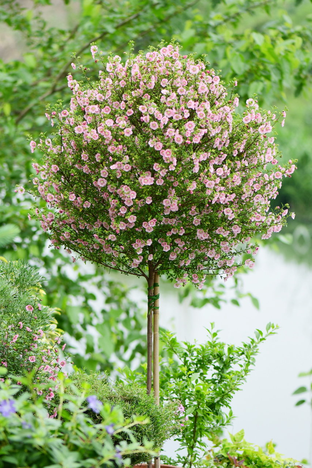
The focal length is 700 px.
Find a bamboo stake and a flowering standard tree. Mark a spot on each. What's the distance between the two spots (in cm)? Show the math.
Bamboo stake: at (155, 338), depth ≈ 173.4 cm
Flowering standard tree: at (159, 176), depth ≈ 151.6 cm
Gap across the image ≈ 38.4 cm
Depth gap = 173.4 - 151.6 = 21.8 cm
Straight-line distance = √(gap across the image² + depth gap²) = √(38.4² + 21.8²) = 44.2 cm
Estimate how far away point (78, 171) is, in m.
1.610
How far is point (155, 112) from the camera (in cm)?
150.3
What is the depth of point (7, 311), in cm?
163.5
